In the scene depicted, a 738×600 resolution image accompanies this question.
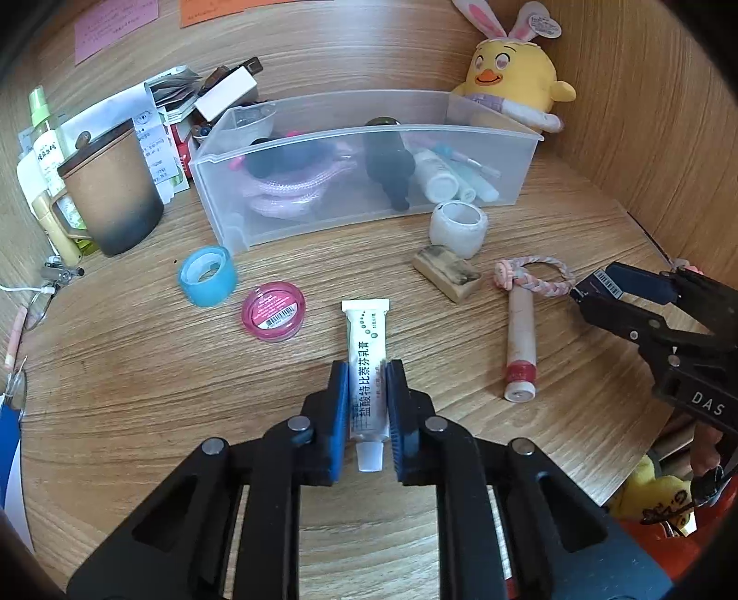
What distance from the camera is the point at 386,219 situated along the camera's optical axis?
0.693ft

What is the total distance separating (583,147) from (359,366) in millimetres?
447

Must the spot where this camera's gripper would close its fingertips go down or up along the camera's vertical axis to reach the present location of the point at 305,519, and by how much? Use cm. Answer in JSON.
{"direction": "down", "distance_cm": 5.5}

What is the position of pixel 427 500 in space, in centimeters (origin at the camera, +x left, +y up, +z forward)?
(-2.4, -8.2, 9.3)

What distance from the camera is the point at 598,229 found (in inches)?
8.62

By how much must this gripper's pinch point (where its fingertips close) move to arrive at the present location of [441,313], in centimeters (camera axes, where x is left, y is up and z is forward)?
(-4.1, 2.7, 2.4)

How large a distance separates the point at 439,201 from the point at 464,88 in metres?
0.301

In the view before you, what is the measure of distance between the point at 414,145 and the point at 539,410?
0.557ft

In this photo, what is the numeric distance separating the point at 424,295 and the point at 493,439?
89mm

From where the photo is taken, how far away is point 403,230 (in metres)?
0.202

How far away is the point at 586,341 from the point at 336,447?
16.1 centimetres

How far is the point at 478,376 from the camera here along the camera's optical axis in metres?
0.130

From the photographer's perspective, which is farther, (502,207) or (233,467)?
(502,207)

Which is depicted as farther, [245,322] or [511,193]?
[511,193]

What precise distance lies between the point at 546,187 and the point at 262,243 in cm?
30.5

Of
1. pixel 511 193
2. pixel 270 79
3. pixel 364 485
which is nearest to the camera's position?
pixel 364 485

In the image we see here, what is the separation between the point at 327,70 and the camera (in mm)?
303

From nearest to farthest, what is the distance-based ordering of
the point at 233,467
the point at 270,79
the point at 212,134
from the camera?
the point at 233,467, the point at 212,134, the point at 270,79

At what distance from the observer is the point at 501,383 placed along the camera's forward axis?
0.126 meters

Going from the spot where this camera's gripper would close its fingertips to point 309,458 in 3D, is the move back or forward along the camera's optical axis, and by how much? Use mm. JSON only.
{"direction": "back", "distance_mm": 62}

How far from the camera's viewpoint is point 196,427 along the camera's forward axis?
0.110 m

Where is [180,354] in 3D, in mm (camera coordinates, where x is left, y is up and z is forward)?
(109, -32, 136)

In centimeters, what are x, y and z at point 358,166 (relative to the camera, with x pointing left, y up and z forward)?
(0.7, 8.3, 16.5)

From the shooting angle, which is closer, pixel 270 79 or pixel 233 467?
pixel 233 467

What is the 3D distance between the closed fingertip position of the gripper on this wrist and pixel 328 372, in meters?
0.020

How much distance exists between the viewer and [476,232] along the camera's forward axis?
16.8 cm

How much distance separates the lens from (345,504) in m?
0.093
